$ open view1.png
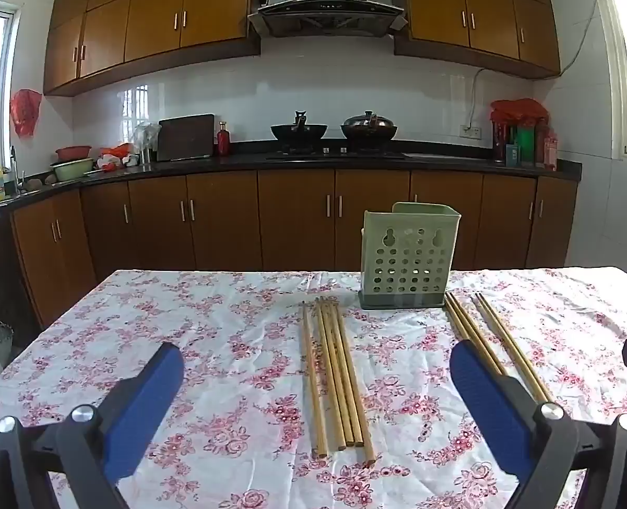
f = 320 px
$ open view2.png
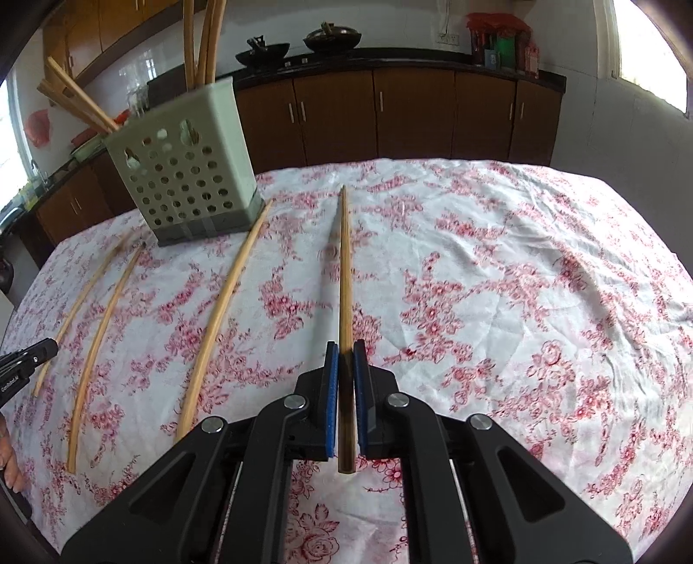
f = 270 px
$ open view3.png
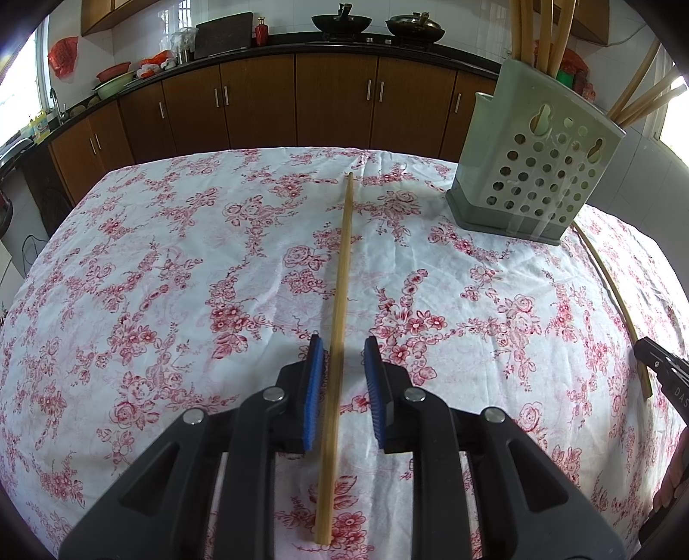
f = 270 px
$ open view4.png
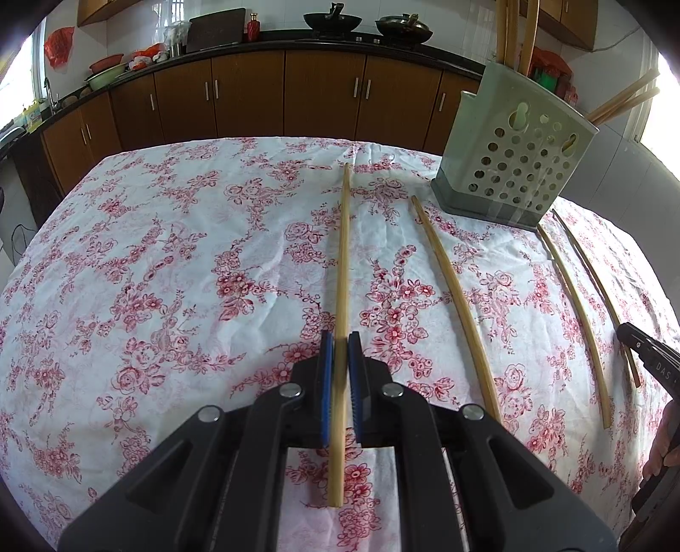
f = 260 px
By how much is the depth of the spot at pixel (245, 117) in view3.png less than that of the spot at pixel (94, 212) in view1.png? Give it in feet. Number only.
1.6
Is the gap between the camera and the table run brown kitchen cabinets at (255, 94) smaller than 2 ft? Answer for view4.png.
nope
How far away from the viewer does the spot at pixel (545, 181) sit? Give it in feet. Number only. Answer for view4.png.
0.6
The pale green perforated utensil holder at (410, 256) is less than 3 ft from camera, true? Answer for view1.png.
yep
